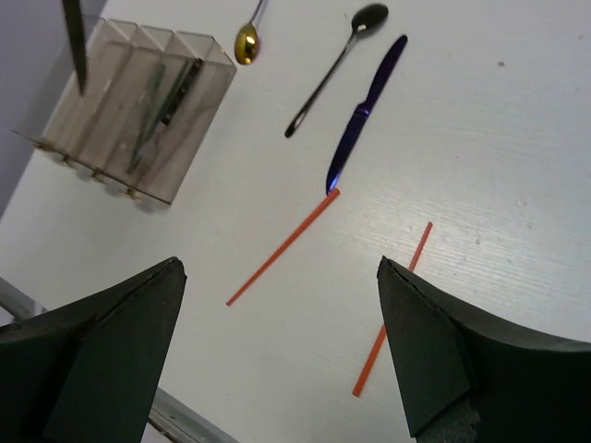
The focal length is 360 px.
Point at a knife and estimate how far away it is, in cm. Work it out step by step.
Position in the image: (347, 142)
Endpoints: (326, 186), (400, 37)
Size in pixels = √((400 - 326)² + (186 - 37)²) = 166 px
Actual size ≈ 20.4 cm
Depth = focal length · actual size / size in pixels = 360 · 20.4 / 166 = 44.2 cm
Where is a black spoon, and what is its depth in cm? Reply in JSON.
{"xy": [370, 16], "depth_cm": 45.0}
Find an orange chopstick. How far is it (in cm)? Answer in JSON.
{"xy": [372, 357], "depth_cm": 35.6}
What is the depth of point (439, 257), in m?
0.359
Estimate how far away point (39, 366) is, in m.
0.066
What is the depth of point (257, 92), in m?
0.498
